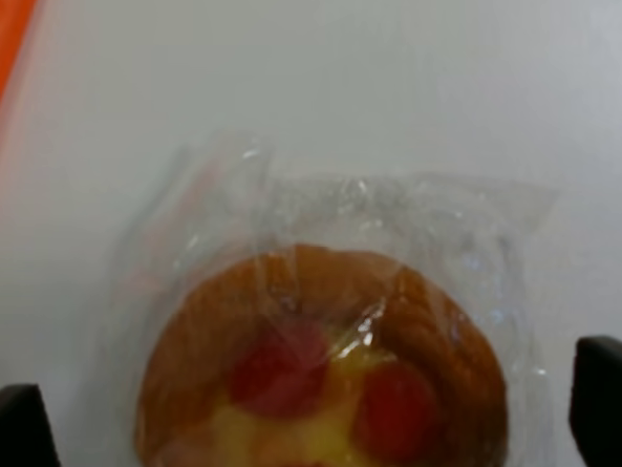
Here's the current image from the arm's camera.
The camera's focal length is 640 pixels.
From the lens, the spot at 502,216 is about 148 millimetres away.
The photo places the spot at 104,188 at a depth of 153 millimetres.
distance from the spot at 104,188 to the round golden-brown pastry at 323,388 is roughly 74 millimetres
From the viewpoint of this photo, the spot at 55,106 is 152 millimetres away.
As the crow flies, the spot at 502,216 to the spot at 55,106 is 108 millimetres.
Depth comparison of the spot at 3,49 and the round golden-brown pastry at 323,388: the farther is the spot at 3,49.
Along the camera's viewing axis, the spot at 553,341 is 151 millimetres out.
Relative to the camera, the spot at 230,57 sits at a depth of 149 millimetres.
